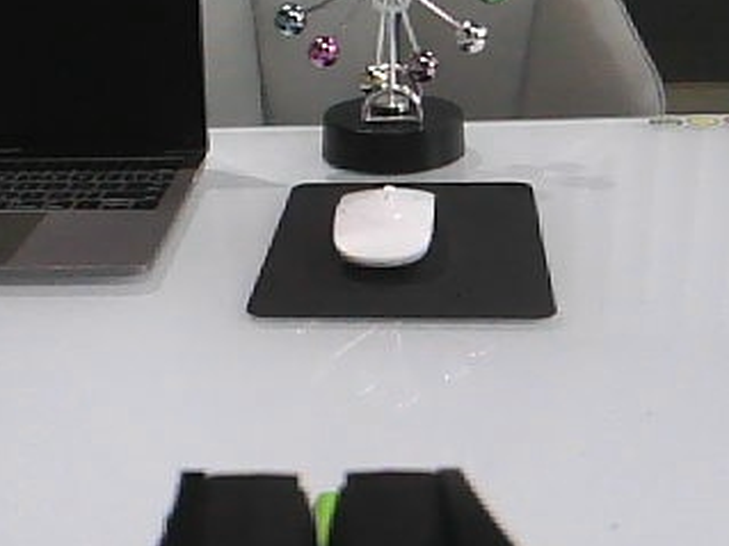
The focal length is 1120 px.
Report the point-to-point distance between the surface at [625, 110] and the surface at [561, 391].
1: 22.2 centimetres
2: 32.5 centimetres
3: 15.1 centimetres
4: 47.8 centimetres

4

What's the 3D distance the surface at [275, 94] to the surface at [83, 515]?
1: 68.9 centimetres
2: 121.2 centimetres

1

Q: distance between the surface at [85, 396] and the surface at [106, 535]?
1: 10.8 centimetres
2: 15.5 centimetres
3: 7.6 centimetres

1

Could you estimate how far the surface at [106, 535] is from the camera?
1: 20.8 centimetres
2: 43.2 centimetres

2

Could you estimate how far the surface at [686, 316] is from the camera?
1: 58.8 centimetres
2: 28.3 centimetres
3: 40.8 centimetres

1

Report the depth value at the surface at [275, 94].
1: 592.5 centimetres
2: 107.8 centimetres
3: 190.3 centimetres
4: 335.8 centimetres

2

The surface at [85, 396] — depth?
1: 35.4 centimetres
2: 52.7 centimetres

2

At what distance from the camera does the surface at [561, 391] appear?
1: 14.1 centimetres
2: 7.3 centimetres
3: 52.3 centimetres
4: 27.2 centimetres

3

